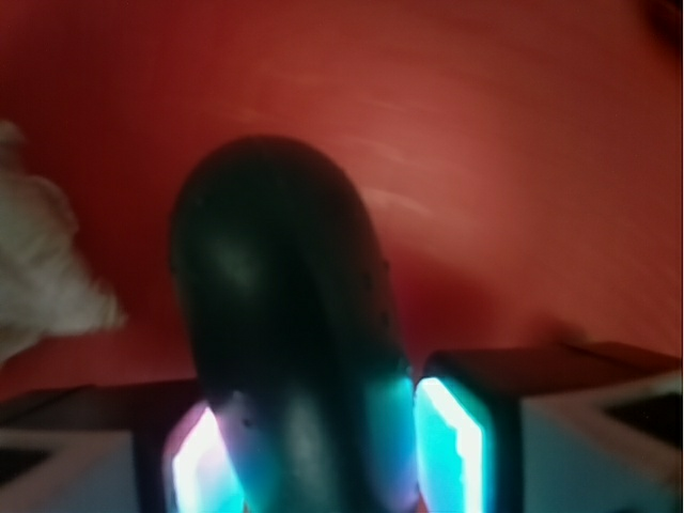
(1) Give me the depth of the tray floor at 513,160. In centimeters, please. Round it. Return JSON.
Solution: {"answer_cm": 7}
(2) Estimate the distance between the camera and point 517,60. In centimeters, please. Round it. Return JSON.
Solution: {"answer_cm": 7}
(3) Say the depth of point 257,122. In centimeters, please. Round it. Return JSON.
Solution: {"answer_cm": 7}
(4) Can you tell if point 196,100 is more than 10 cm away from the camera? Return JSON.
Solution: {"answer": false}
(5) Work out how far point 434,160 is from point 196,100. In centimeters, please. Round it. Return JSON.
Solution: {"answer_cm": 5}
